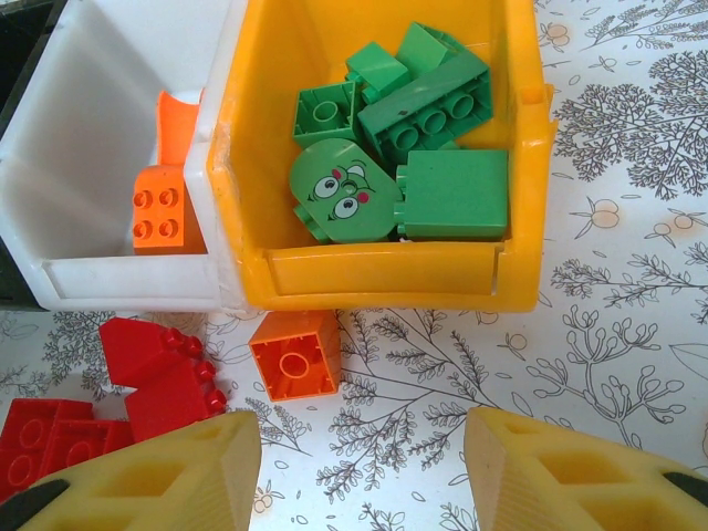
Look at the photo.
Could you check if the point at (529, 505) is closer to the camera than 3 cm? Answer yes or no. No.
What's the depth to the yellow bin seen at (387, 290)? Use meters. 0.172 m.
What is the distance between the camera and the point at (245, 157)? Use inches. 6.9 in.
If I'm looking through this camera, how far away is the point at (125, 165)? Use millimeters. 265 mm.
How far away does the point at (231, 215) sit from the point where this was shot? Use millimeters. 169 mm.
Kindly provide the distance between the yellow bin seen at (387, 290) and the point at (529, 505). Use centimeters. 11.3 cm.
